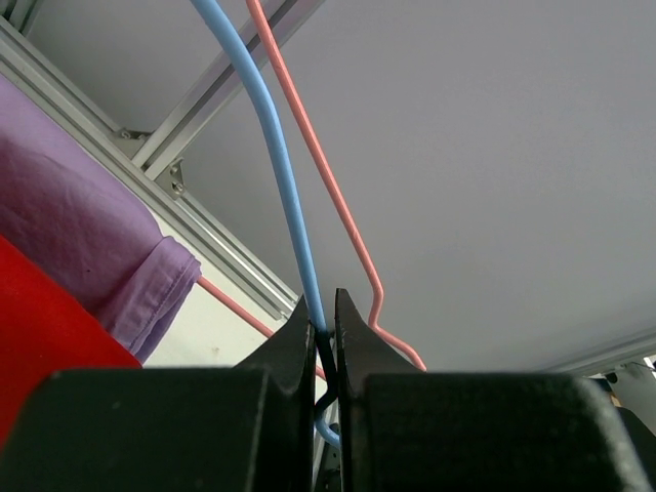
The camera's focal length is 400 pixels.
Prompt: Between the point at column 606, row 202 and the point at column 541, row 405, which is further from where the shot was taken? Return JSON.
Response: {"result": "point at column 606, row 202"}

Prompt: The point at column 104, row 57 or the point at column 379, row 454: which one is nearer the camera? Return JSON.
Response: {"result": "point at column 379, row 454"}

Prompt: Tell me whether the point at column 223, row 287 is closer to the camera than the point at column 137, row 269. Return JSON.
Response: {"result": false}

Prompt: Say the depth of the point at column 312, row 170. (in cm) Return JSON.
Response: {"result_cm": 61.5}

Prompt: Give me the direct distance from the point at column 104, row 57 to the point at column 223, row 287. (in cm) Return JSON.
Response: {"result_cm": 38.6}

